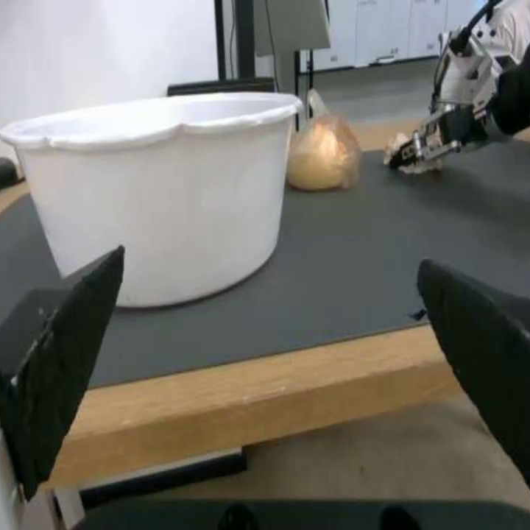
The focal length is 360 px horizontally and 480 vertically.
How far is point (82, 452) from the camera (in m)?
0.17
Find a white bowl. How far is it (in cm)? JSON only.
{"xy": [174, 179], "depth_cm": 19.8}
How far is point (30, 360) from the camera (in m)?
0.07
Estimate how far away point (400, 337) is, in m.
0.20
